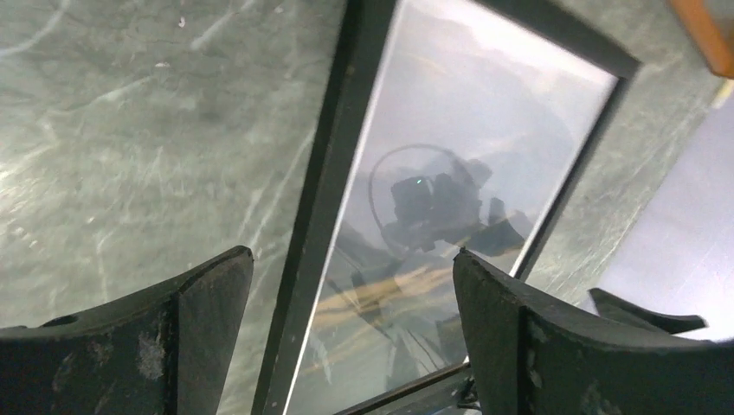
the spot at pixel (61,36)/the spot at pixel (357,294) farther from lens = spot at pixel (357,294)
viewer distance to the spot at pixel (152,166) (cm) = 18.6
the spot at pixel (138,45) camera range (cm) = 16.0
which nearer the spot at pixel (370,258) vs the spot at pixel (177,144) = spot at pixel (177,144)
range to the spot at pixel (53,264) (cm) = 18.2
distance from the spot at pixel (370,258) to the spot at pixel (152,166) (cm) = 17.2
